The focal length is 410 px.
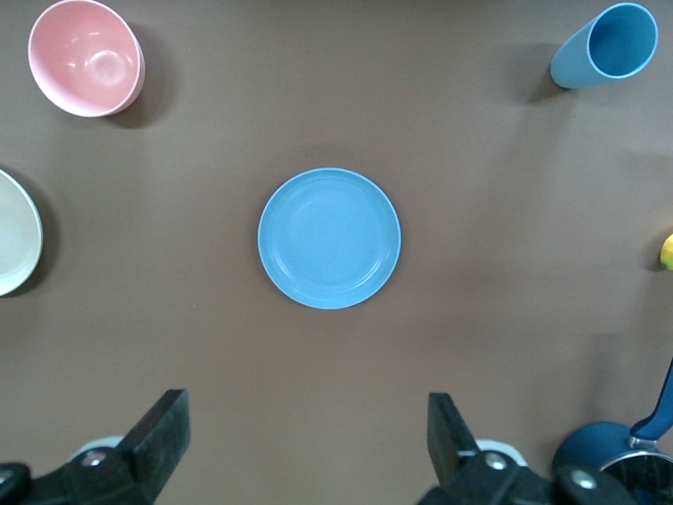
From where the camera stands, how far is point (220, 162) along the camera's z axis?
0.571 meters

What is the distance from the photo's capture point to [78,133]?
563 millimetres

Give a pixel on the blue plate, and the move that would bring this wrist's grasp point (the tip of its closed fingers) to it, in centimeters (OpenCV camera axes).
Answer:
(329, 239), offset (-0.3, -8.1, 42.3)

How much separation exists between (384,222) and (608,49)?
35.9 cm

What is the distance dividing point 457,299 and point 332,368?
217 mm

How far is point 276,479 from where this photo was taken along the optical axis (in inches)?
26.01

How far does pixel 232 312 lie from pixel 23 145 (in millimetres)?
374

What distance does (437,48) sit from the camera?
1.792ft

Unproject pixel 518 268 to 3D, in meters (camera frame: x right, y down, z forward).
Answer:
(0.266, 0.022, 0.600)

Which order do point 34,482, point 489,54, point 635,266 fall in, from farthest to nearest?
1. point 635,266
2. point 489,54
3. point 34,482

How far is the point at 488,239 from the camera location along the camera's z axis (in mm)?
592

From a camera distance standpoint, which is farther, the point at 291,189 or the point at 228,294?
the point at 228,294

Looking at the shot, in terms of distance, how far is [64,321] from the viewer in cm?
61.1

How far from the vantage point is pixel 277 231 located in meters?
0.579

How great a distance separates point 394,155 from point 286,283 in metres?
0.239

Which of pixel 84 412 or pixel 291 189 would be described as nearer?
pixel 291 189

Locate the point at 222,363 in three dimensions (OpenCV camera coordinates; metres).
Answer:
(-0.179, 0.168, 0.624)

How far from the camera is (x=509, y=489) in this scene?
9.4cm
